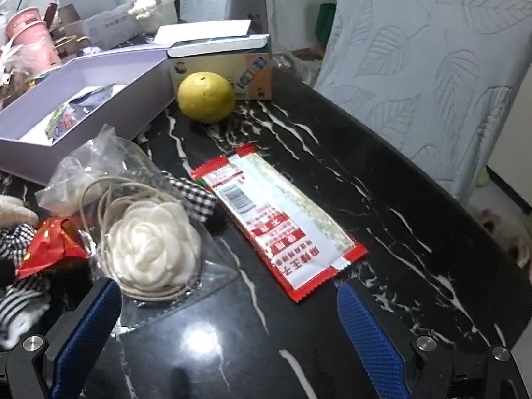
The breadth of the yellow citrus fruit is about 6.0 cm.
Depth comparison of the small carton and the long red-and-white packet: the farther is the small carton.
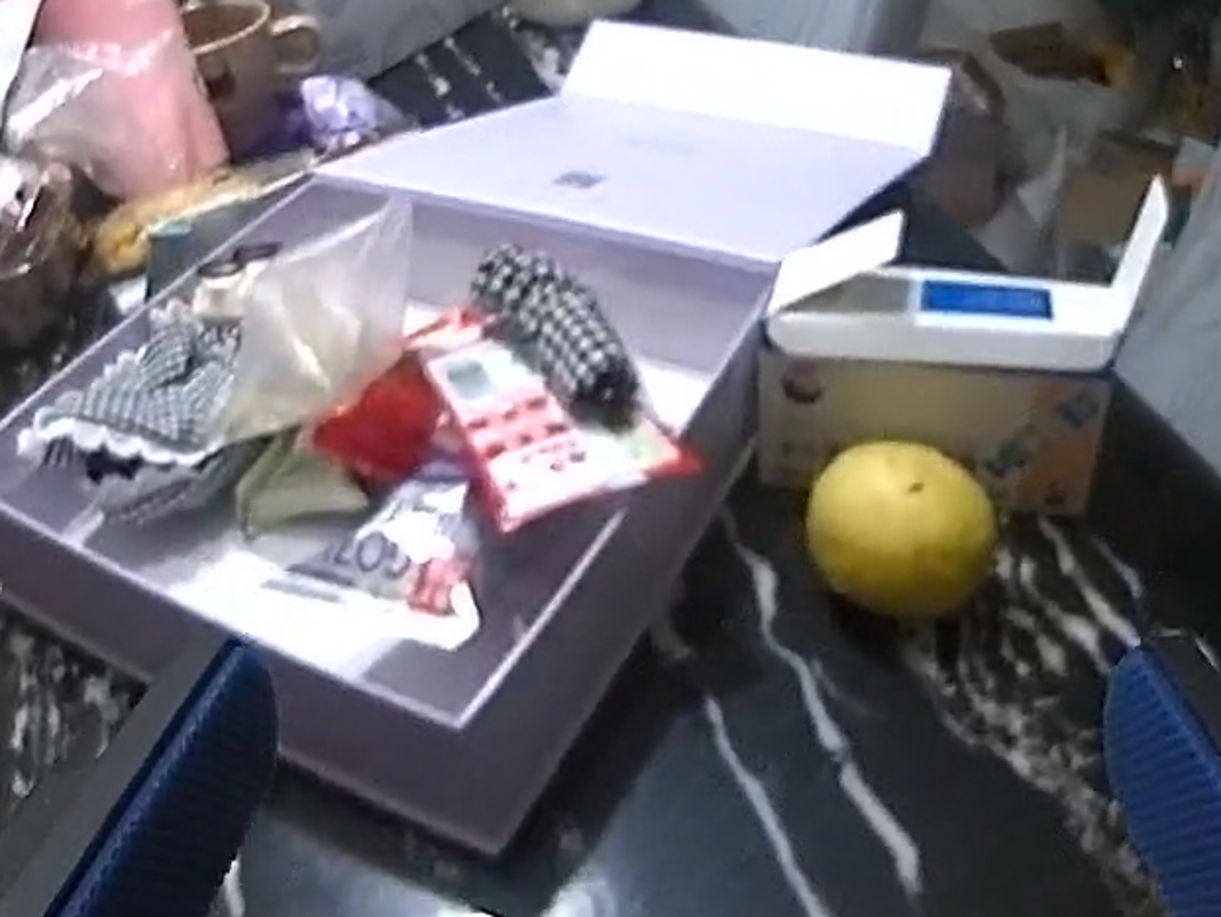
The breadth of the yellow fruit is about 6.0 cm.
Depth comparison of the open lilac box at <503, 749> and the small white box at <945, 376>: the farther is the small white box.
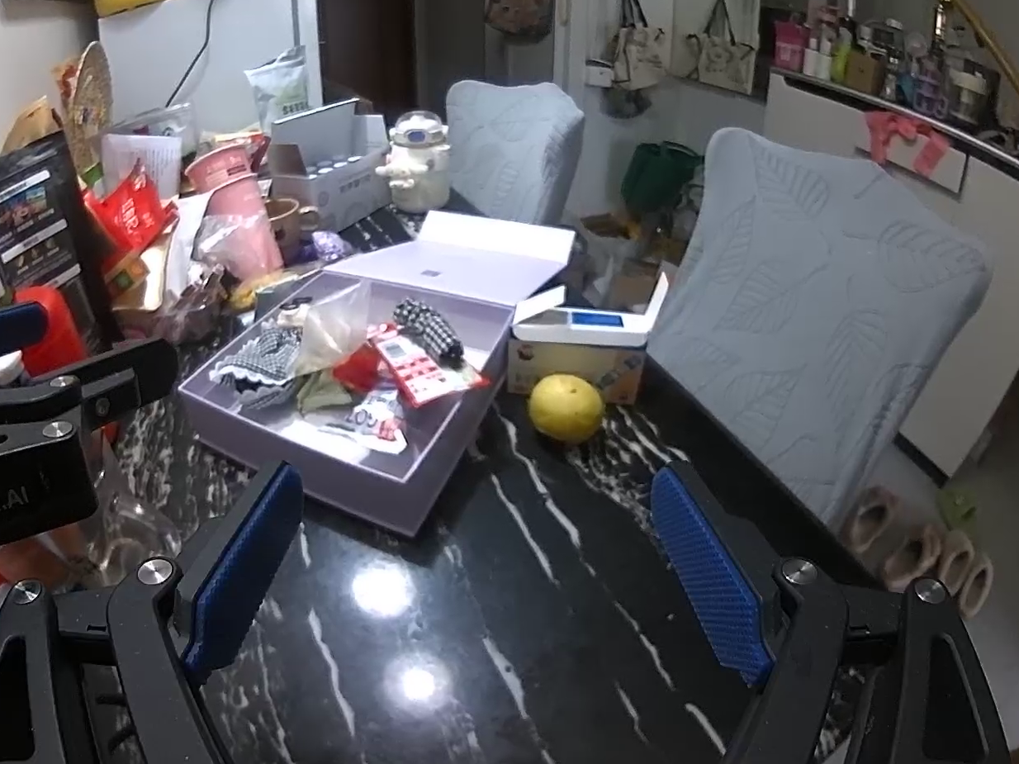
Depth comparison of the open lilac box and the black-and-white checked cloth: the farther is the black-and-white checked cloth.
